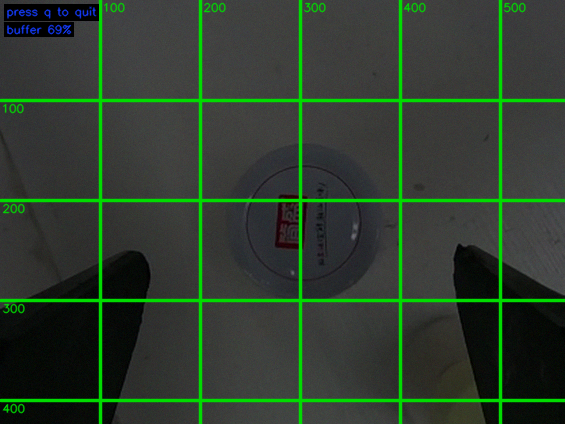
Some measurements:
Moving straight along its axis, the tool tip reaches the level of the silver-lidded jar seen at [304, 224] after 1.6 inches.
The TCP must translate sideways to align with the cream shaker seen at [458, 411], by 2.1 inches right.
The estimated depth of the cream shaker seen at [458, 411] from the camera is 7.1 inches.
